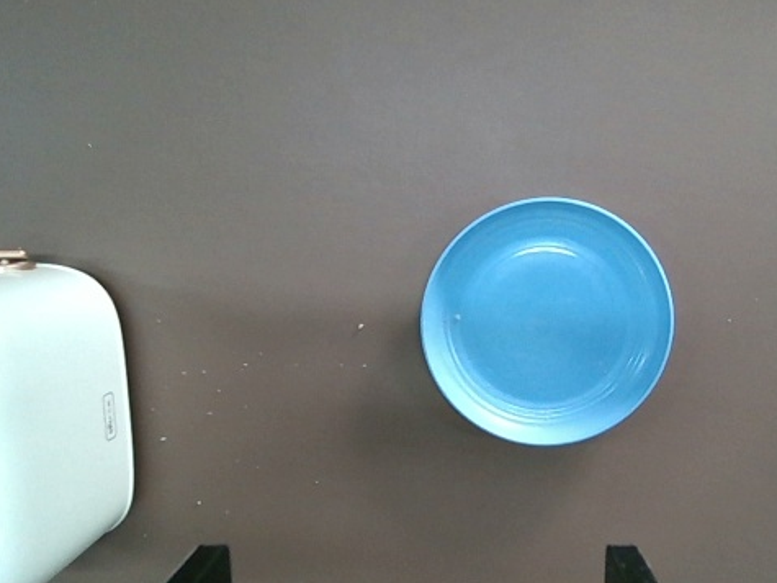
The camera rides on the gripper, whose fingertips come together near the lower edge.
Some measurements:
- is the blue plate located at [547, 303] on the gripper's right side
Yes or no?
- yes
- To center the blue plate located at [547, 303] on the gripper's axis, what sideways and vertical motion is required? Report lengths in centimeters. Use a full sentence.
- Aligning the claw with the blue plate located at [547, 303] in gripper coordinates takes 8.0 cm right and 4.3 cm up.
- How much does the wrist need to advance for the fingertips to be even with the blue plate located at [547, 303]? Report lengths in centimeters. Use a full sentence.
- Counting only the direction the gripper points, the blue plate located at [547, 303] is ahead of the jaw tips by 35.4 cm.
